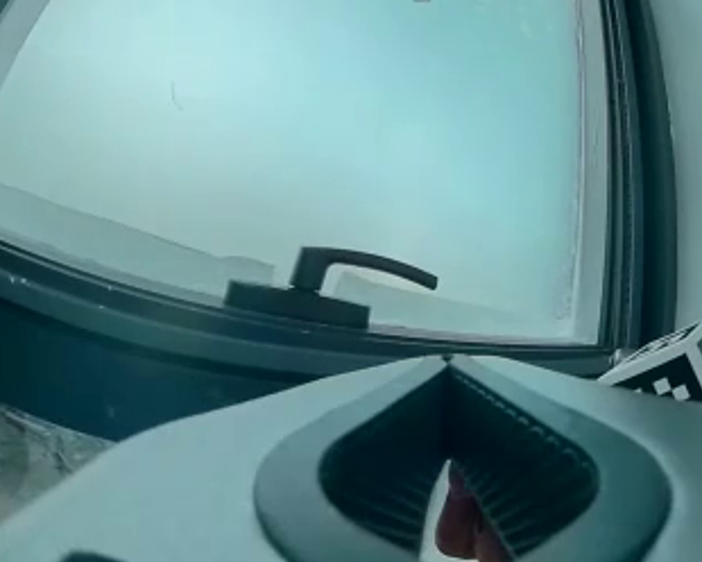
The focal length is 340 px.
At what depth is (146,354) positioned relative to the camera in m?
0.231

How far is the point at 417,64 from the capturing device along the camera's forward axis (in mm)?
342

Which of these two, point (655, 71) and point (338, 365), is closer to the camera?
point (338, 365)

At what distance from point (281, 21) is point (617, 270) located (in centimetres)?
51.9

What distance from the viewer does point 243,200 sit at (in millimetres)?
306

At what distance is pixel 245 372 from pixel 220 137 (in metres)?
0.201

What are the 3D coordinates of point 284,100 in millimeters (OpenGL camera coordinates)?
(-71, 170, -307)

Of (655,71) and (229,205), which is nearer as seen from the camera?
(229,205)

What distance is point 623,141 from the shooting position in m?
0.368

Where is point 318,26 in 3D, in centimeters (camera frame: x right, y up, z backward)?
(-4.8, 26.6, -30.7)

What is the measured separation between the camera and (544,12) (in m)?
0.398

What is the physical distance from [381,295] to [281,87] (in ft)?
0.754

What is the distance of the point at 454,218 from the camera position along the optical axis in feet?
1.212

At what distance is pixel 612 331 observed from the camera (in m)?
0.379

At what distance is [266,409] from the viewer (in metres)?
0.090

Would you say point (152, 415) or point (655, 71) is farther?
point (655, 71)

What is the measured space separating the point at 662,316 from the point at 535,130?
0.318 meters
